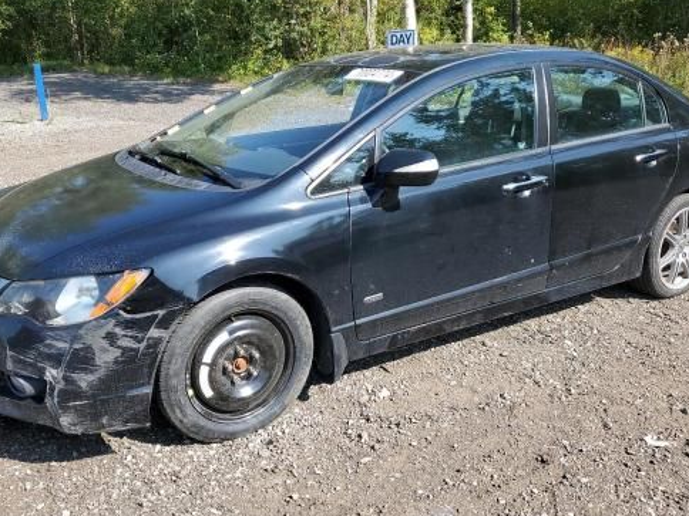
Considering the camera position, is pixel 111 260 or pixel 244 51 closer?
pixel 111 260

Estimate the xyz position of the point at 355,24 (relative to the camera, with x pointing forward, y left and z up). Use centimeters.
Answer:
(2200, -31, 684)

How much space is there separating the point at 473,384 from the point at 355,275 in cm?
94

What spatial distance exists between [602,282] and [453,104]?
1.58 metres

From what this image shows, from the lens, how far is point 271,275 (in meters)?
3.41

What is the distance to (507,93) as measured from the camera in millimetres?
4143

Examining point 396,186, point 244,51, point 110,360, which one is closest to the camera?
point 110,360

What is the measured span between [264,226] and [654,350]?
2486 millimetres

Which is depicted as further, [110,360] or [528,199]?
[528,199]

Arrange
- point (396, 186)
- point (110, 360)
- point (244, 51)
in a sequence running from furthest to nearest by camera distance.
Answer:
1. point (244, 51)
2. point (396, 186)
3. point (110, 360)

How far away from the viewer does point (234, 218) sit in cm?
333

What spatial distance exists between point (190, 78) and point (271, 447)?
1965 cm

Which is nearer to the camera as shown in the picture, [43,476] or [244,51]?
[43,476]

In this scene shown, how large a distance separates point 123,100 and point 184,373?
14.9 metres

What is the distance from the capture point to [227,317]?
10.9 ft

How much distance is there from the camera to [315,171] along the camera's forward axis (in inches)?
139

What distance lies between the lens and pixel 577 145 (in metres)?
4.32

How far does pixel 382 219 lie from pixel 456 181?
1.65 ft

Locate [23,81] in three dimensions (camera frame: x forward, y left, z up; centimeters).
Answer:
(2131, 913, 502)

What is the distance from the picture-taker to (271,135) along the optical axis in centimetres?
403

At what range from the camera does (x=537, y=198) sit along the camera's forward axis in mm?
4134

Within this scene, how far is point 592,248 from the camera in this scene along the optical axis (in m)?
4.49

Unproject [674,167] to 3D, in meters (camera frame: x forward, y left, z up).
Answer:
(4.77, -2.09, 0.58)
